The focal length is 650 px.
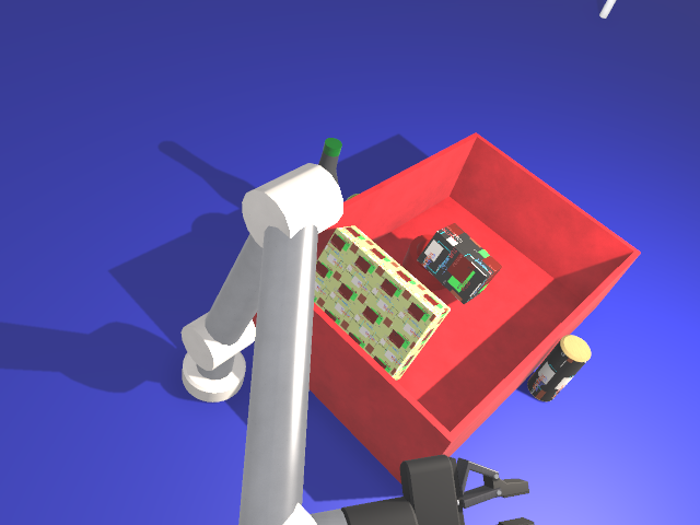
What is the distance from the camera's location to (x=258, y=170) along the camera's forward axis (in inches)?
53.71

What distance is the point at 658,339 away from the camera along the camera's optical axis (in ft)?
4.278

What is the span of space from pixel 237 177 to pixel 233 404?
52.2 cm

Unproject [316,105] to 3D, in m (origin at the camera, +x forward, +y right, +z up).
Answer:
(1.571, -0.081, 0.380)

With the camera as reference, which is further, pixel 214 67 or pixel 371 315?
pixel 214 67

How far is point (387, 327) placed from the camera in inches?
40.39

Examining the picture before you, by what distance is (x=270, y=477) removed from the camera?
568 mm

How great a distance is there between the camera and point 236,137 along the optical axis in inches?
55.89

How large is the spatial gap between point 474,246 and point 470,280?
69mm

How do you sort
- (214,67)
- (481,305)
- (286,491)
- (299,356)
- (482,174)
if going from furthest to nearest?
(214,67) > (482,174) > (481,305) > (299,356) > (286,491)

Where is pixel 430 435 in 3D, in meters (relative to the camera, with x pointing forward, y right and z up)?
(0.864, 0.107, -0.231)

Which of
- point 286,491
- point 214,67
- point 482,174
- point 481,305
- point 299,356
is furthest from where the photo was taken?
point 214,67

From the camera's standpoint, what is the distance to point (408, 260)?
48.74 inches

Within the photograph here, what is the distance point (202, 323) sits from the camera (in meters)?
0.901

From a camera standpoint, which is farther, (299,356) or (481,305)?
(481,305)

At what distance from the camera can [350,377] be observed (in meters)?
0.940

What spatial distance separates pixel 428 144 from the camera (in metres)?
1.569

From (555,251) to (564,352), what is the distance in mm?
330

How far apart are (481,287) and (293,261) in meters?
0.602

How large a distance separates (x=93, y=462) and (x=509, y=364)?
2.299 ft

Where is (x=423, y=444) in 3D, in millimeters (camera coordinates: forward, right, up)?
(883, 100, -248)

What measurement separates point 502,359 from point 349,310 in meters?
0.313
